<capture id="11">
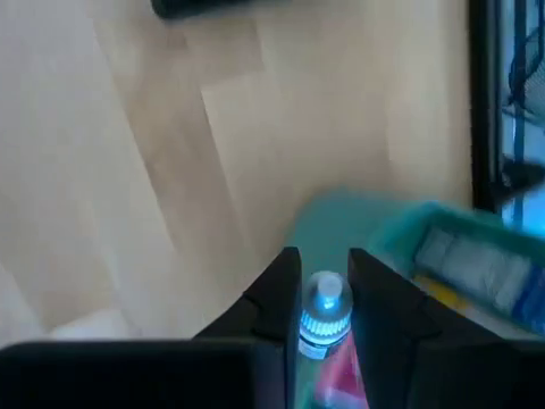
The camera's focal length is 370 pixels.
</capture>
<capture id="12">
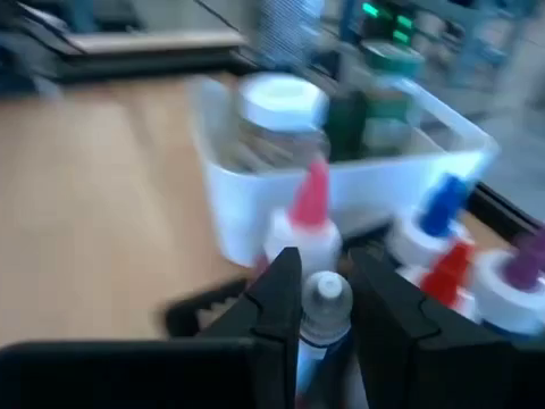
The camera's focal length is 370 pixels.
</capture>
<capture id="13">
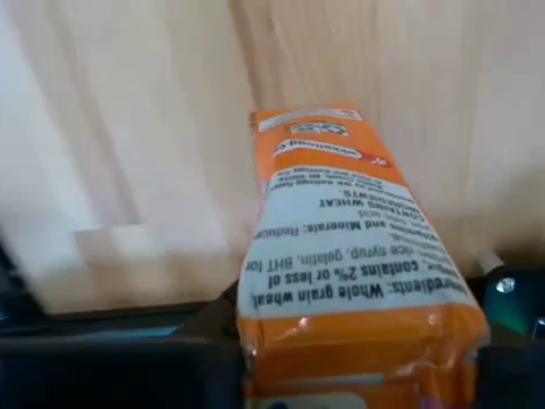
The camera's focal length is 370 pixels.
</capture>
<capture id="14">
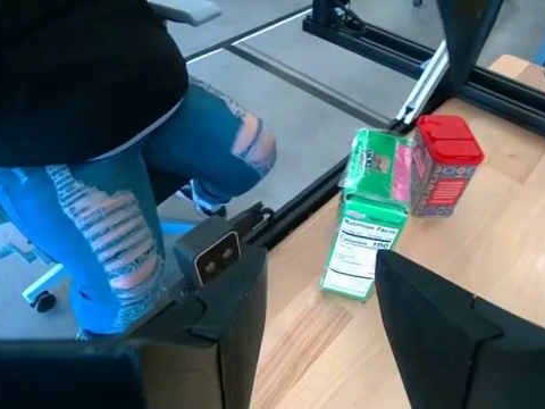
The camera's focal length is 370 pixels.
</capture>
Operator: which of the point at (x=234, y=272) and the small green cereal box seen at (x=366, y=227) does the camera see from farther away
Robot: The small green cereal box seen at (x=366, y=227).
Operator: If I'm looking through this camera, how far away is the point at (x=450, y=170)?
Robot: 32.2cm.
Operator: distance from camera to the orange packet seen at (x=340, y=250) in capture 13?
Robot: 6.7cm.
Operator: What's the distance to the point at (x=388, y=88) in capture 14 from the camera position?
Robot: 199.1cm.
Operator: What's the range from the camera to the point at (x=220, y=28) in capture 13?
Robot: 16.7cm.
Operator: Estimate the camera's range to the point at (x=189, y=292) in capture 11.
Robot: 27.6cm.
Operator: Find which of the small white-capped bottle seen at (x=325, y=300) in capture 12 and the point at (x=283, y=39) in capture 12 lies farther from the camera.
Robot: The point at (x=283, y=39) in capture 12.
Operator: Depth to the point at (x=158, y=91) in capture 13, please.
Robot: 18.3cm.
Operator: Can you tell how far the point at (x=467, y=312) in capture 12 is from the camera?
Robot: 11.6cm.
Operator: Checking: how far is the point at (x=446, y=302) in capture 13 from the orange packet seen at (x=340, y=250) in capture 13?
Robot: 2.0cm.
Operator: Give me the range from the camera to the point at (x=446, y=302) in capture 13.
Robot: 5.9cm.
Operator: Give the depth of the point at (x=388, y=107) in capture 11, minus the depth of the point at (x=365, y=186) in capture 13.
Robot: 21.7cm.
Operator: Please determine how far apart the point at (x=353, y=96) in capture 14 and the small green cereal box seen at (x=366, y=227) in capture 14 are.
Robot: 183.4cm.
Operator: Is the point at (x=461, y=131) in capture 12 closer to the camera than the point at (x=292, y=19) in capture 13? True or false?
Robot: False.
